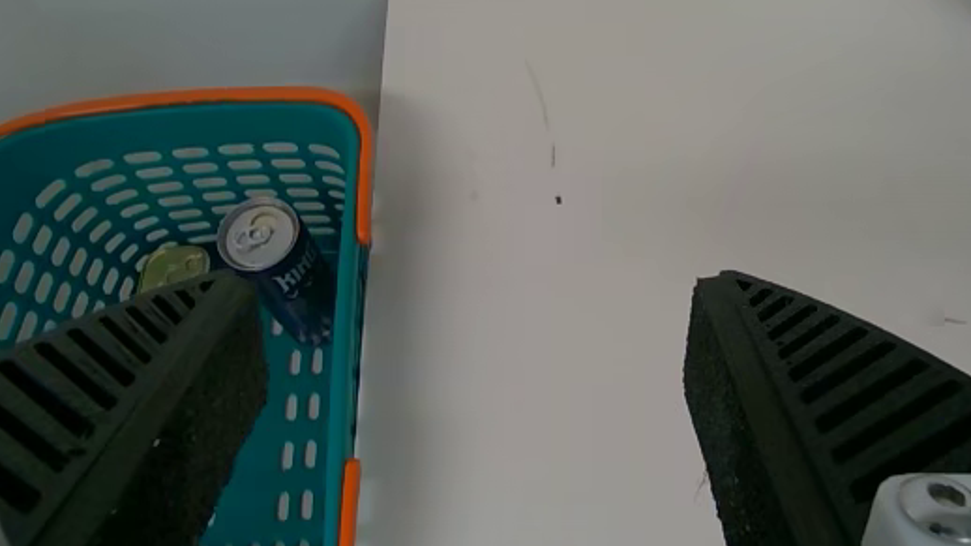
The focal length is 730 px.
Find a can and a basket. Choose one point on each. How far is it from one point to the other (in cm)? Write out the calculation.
Can: pixel (177, 263), depth ≈ 59.1 cm
Basket: pixel (47, 212), depth ≈ 51.4 cm
Difference across the image ≈ 6.9 cm
Depth difference = 59.1 − 51.4 = 7.7 cm
Total distance = √(difference across the image² + depth difference²) = √(6.9² + 7.7²) = 10.3 cm
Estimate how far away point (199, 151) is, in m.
0.532
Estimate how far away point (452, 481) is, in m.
0.421
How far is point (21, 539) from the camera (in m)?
0.068
